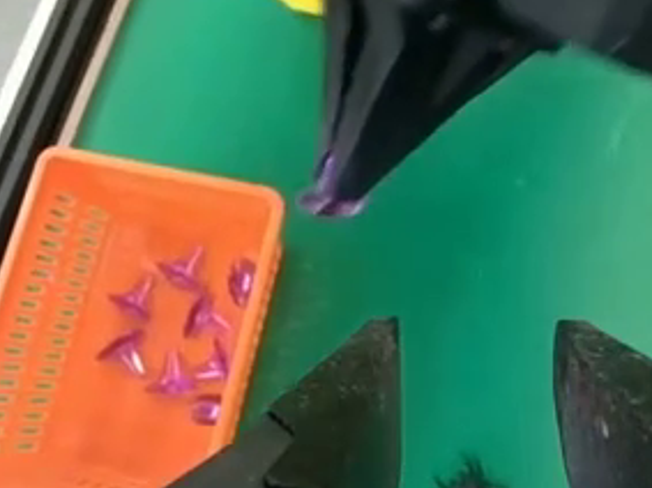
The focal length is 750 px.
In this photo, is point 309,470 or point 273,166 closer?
point 309,470

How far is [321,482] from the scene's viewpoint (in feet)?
0.20

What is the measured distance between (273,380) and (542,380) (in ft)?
0.41

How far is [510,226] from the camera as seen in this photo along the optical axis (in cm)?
35.3

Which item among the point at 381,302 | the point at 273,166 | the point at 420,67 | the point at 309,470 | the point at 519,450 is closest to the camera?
the point at 309,470

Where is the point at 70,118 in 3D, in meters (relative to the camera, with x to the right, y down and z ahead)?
(-0.133, -0.067, 0.409)

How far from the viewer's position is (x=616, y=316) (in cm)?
33.5

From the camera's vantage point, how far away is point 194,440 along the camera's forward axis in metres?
0.36

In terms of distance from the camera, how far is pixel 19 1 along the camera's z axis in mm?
1406

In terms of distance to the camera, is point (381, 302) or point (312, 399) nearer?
point (312, 399)

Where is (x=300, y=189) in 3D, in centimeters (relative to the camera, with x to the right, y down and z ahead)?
(-1.1, -2.7, 37.7)

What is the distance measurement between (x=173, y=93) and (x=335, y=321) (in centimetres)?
14.9

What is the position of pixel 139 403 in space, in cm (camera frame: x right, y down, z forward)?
(-8.6, 7.5, 36.6)

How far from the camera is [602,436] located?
8.2cm

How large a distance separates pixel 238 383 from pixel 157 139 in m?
0.15

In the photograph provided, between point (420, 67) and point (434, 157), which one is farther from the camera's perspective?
point (434, 157)

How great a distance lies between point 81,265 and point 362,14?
0.719 ft

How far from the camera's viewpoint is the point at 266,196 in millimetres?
319

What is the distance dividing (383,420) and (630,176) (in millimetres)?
306

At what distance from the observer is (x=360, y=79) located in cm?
21.4

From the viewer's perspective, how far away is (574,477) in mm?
93

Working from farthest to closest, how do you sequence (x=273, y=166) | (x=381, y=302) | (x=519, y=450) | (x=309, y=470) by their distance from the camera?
(x=273, y=166)
(x=381, y=302)
(x=519, y=450)
(x=309, y=470)

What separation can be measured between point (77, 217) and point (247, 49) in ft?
0.40
